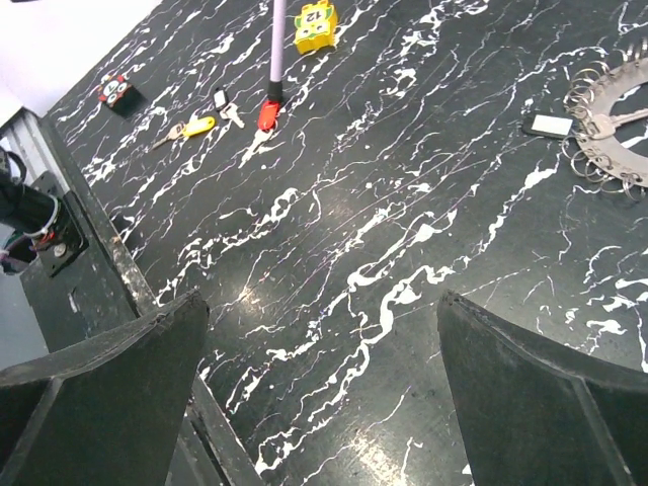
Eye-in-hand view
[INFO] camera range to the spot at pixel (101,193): 56.5 cm
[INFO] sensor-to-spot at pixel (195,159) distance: 52.1 cm
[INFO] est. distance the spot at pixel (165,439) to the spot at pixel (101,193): 54.6 cm
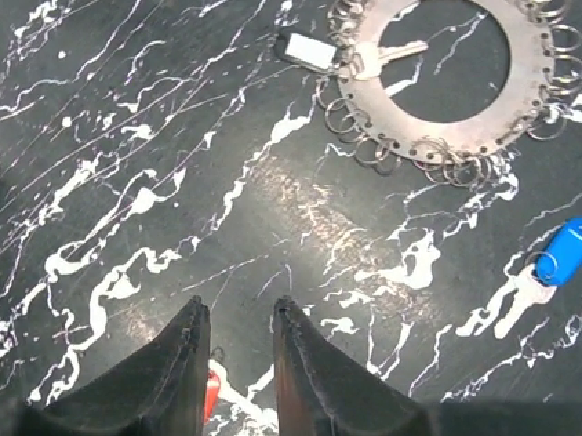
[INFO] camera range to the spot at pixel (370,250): 36.3 cm
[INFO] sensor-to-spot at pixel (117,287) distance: 36.5 cm
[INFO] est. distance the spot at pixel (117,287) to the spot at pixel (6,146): 13.1 cm
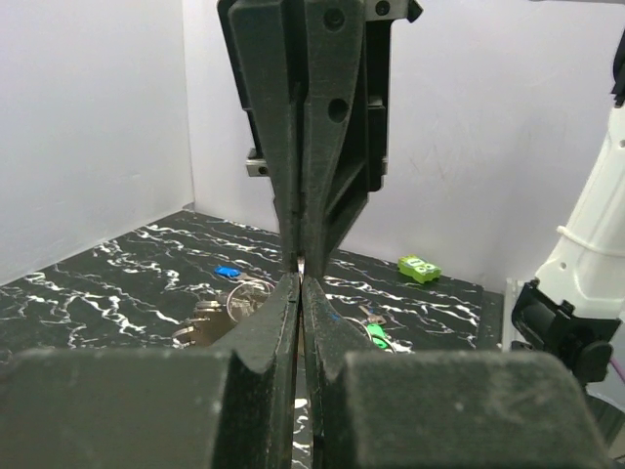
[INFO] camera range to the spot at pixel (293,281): 13.8 cm
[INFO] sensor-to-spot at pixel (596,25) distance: 52.0 cm
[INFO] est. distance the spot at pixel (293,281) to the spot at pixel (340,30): 9.6 cm
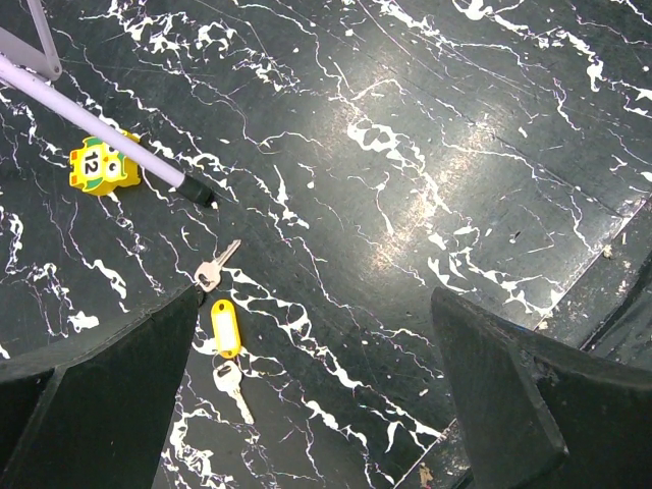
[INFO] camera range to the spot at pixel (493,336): 9.4 cm
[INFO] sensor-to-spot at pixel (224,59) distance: 37.5 cm
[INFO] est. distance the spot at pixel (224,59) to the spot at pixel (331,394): 31.4 cm
